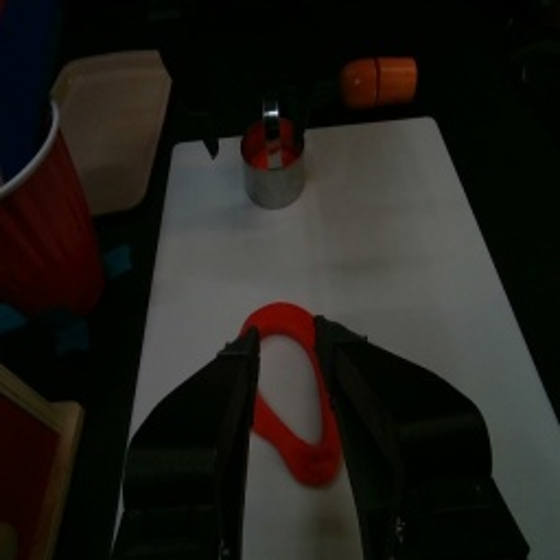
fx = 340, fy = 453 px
1. Roughly how far is the spot at pixel (1, 141) from the spot at pixel (127, 491) in the actual scene?
1. 2.9 inches
2. 6.1 inches
3. 4.2 inches
4. 8.8 inches
4. 8.8 inches
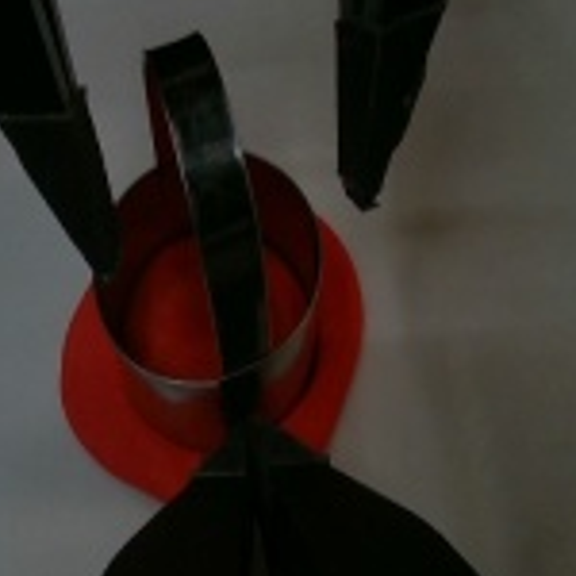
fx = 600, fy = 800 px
2. Roughly how far is the spot at pixel (144, 558) from the spot at pixel (316, 197) in the actual scene?
1. 4.6 inches
2. 7.6 inches
3. 20.3 inches
4. 12.4 inches
1. 4.6 inches
